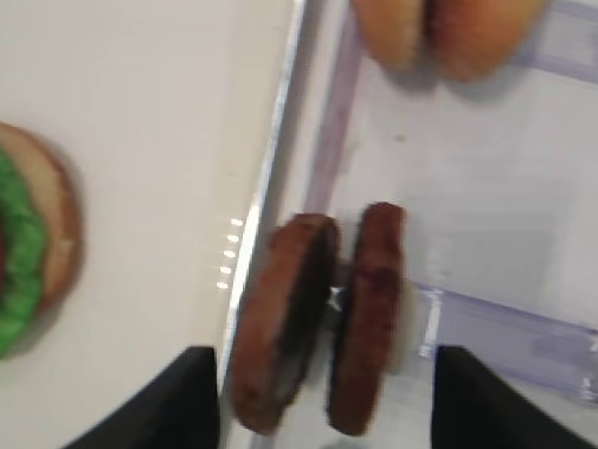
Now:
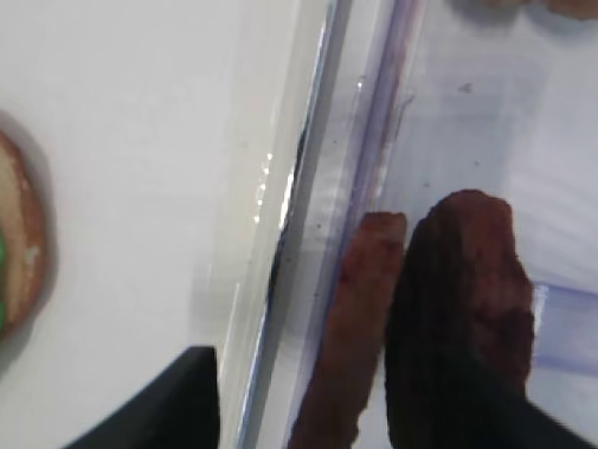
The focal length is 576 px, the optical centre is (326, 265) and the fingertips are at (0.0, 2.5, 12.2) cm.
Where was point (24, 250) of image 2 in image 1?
[61, 241]
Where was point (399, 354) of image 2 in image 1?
[346, 340]
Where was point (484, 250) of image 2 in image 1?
[373, 231]
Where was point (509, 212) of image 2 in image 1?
[400, 213]
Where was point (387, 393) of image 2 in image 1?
[333, 369]
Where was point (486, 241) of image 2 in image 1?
[376, 226]
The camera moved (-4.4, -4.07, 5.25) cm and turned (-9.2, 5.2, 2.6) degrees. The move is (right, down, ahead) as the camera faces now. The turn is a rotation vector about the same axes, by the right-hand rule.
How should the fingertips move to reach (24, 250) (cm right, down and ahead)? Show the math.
In image 1: (61, 241)
Lens distortion: small
Corrected for the turn = (61, 241) rotated by (9.2, -5.2, -2.6) degrees = (-14, 158)
Disparity in y = 158 - 250 = -92 px
Pixels from centre = 158 - 265 = -107 px
Depth = (focal length * move down - pixels from centre * move ahead) / disparity = (576 * (-4.07) - (-107) * 5.25) / (-92) = (-2344.32 - (-561.75)) / (-92) = -1782.57 / (-92) = 19.4 cm
Right of the camera = (x - centre x) * depth / focal length = (24 - 326) * 19.4 / 576 = -10.2 cm
Down from the camera = (y - centre y) * depth / focal length = (250 - 265) * 19.4 / 576 = -0.5 cm
From the fingertips = (right, down, depth) - fingertips = (-10.2, -0.5, 19.4) - (0.0, 2.5, 12.2) = (-10.2, -3.0, 7.2) cm
Between the fingers? no
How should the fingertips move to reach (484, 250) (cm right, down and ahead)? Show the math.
In image 1: (373, 231)
Lens distortion: small
Corrected for the turn = (373, 231) rotated by (9.2, -5.2, -2.6) degrees = (317, 136)
Disparity in x = 317 - 484 = -167 px
Pixels from centre = 317 - 326 = -9 px
Depth = (focal length * move right - pixels from centre * move ahead) / disparity = (576 * (-4.4) - (-9) * 5.25) / (-167) = (-2534.4 - (-47.25)) / (-167) = -2487.15 / (-167) = 14.9 cm
Right of the camera = (x - centre x) * depth / focal length = (484 - 326) * 14.9 / 576 = 4.1 cm
Down from the camera = (y - centre y) * depth / focal length = (250 - 265) * 14.9 / 576 = -0.4 cm
From the fingertips = (right, down, depth) - fingertips = (4.1, -0.4, 14.9) - (0.0, 2.5, 12.2) = (4.1, -2.9, 2.7) cm
Between the fingers? no
